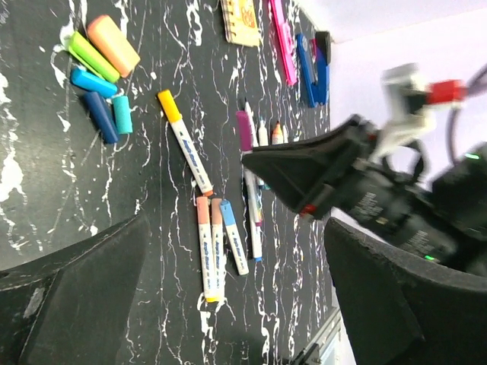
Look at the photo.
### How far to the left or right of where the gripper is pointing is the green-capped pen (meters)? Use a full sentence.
To line the gripper up with the green-capped pen, it needs to move 0.11 m left.

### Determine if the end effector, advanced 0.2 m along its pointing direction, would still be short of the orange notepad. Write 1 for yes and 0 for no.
1

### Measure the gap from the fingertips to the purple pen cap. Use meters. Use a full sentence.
The purple pen cap is located 0.18 m from the end effector's fingertips.

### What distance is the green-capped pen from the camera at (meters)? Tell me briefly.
The green-capped pen sits 0.21 m from the camera.

